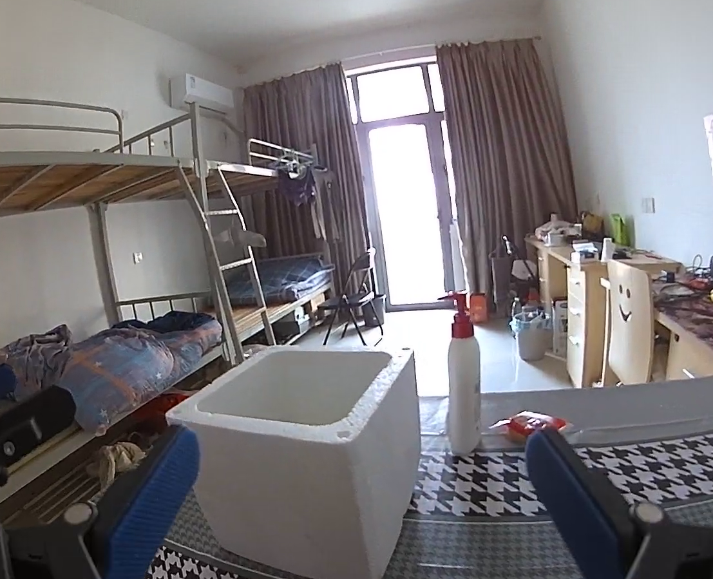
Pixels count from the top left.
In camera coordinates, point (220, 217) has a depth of 238.0 cm.
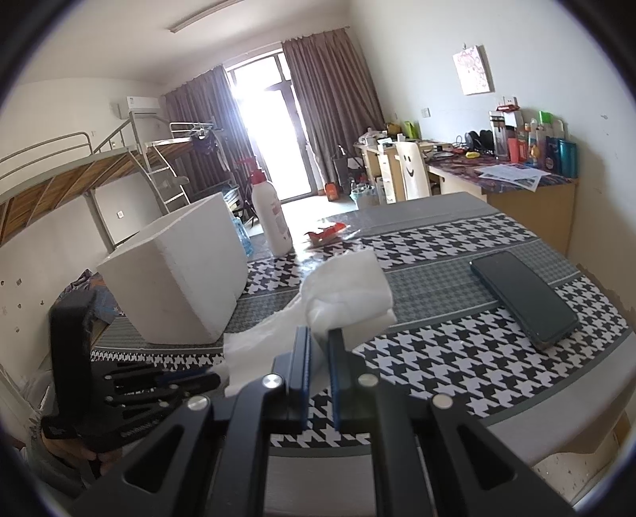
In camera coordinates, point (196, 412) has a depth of 5.9 cm.
